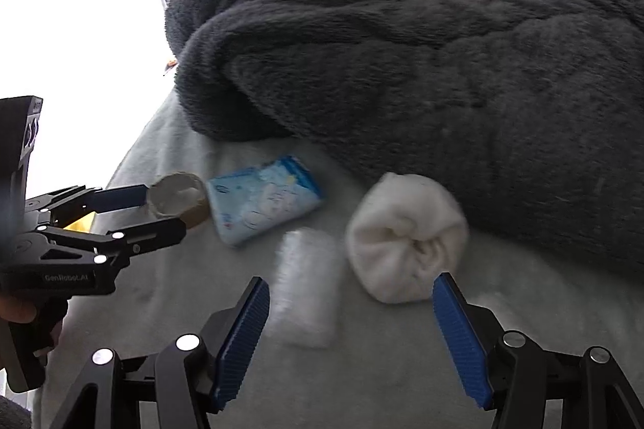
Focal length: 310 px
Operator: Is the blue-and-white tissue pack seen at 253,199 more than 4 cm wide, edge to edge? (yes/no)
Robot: Yes
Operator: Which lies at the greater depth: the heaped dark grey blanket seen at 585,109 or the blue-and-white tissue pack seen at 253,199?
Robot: blue-and-white tissue pack
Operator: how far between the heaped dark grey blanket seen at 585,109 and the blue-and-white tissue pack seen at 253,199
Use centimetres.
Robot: 21.7
